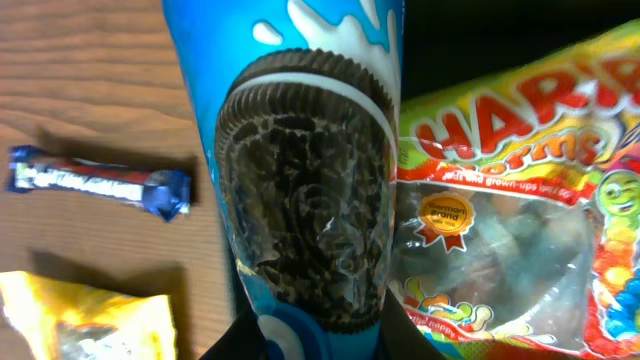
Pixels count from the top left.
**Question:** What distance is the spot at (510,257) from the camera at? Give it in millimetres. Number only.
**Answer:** 137

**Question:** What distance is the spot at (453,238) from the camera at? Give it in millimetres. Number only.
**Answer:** 145

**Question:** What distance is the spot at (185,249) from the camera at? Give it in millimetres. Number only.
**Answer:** 228

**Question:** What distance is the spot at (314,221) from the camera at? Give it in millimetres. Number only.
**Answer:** 58

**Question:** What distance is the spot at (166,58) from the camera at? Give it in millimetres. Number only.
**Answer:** 202

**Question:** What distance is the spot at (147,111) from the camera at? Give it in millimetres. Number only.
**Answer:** 214

